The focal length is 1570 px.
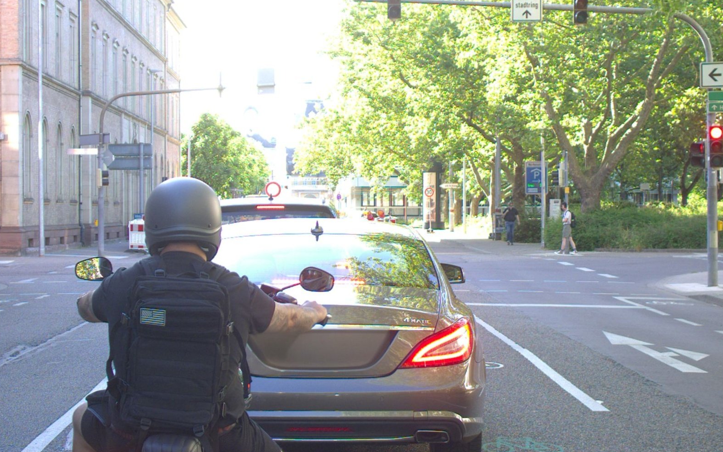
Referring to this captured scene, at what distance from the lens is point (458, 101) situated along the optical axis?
7280 centimetres

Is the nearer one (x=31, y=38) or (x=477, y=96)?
(x=31, y=38)

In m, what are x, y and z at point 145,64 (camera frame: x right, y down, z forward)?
(-10.30, -7.66, 74.70)

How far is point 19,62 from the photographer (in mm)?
48027

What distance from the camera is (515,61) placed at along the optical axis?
58.2 meters

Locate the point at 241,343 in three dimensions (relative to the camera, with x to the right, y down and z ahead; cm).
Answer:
(-38, 37, 492)

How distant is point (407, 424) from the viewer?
7.89 meters

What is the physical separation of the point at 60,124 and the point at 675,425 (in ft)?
146

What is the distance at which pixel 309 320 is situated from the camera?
5551mm

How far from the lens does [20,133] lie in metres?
47.9

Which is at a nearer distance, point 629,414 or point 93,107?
point 629,414

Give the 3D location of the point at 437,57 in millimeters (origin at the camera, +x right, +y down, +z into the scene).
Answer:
(3397, -7480, 70134)

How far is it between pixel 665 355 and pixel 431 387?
9.07 metres

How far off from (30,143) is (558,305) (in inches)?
1064

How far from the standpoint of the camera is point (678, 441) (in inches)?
412

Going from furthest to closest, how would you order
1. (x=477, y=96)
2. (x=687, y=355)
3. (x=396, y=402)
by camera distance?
(x=477, y=96)
(x=687, y=355)
(x=396, y=402)

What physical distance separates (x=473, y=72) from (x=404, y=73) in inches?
229

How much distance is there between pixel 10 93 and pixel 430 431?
42029 mm

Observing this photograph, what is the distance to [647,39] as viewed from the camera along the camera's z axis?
57473mm

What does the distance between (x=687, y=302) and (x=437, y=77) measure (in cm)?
4471

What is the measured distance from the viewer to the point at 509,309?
78.0ft

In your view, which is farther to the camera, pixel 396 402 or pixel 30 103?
pixel 30 103

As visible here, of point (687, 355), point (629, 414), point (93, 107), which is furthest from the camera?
point (93, 107)
